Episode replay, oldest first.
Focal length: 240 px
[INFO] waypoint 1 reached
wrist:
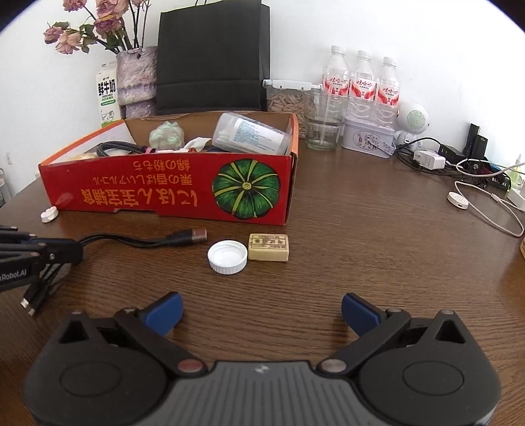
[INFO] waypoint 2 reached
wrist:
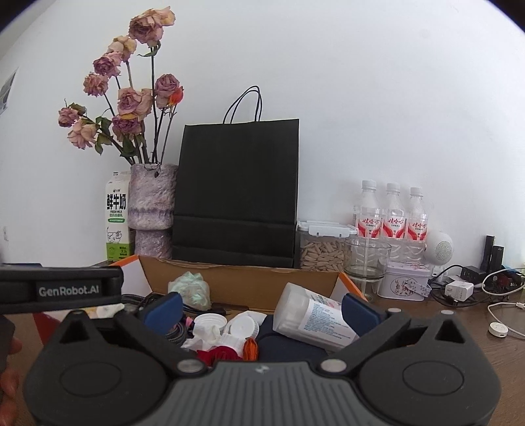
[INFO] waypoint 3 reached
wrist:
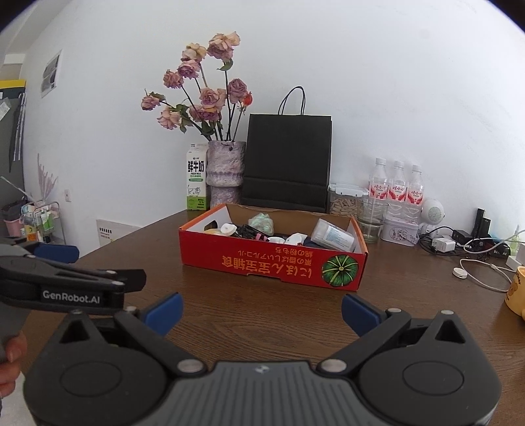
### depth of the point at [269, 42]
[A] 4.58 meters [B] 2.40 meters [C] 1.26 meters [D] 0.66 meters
D

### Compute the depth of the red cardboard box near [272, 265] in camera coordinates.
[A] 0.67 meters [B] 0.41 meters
B

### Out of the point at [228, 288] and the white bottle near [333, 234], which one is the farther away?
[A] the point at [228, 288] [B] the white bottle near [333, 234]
B

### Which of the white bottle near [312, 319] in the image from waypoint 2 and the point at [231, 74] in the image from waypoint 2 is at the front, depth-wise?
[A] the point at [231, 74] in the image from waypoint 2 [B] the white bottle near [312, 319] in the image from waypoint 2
B

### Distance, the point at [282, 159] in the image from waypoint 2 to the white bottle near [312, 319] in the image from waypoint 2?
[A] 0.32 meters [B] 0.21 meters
A

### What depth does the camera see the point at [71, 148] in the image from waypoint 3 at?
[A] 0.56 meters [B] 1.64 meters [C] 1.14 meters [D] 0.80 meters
C

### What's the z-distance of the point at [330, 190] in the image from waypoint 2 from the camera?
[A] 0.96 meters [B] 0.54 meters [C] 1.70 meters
B

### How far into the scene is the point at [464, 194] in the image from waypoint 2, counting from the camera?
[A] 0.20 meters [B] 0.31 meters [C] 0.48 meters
C

